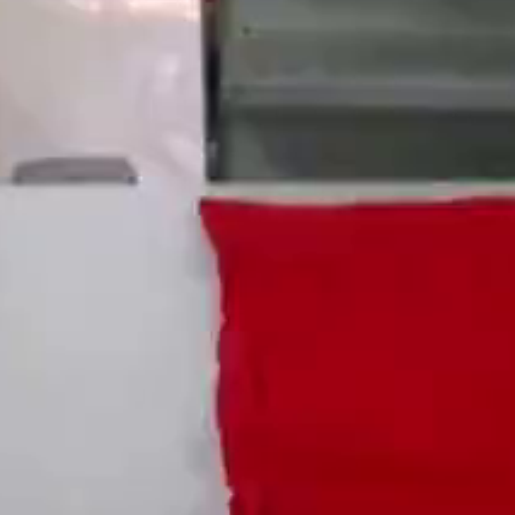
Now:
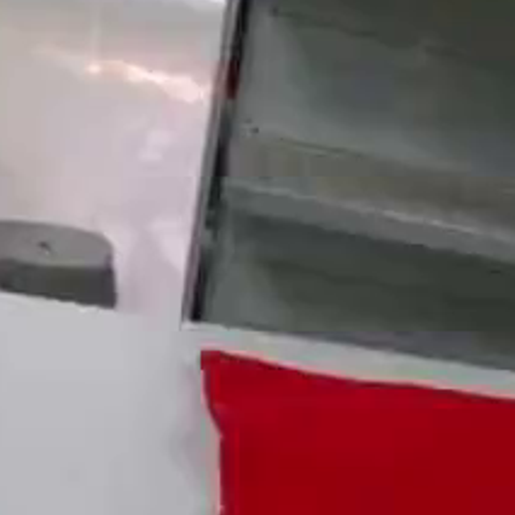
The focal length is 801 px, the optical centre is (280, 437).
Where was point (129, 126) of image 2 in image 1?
[131, 52]
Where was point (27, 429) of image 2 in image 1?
[77, 266]
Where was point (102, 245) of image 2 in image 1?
[125, 169]
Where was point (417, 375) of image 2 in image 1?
[380, 196]
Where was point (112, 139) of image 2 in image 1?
[118, 66]
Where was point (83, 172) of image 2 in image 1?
[97, 105]
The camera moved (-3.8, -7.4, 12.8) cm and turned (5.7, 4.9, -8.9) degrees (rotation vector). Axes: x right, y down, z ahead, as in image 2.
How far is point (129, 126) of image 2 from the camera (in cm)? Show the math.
Same point in image 1: (131, 52)
Lens distortion: small
Without the rotation = (131, 52) rotated by (-5.7, -4.9, 8.9) degrees = (121, 118)
Parallax in x = 121 - 129 = -8 px, too small to triangulate
Depth ≈ 163.0 cm
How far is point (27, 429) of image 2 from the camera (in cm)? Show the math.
Same point in image 1: (77, 266)
Lens distortion: small
Without the rotation = (77, 266) rotated by (-5.7, -4.9, 8.9) degrees = (30, 310)
Parallax in y = 310 - 429 = -119 px
Pixels from centre = 310 - 437 = -127 px
Depth = (focal length × move down - pixels from centre × move ahead) / parallax = (801 × (-7.4) - (-127) × 12.8) / (-119) = (-5927.4 - (-1625.6)) / (-119) = -4301.8 / (-119) = 36.1 cm
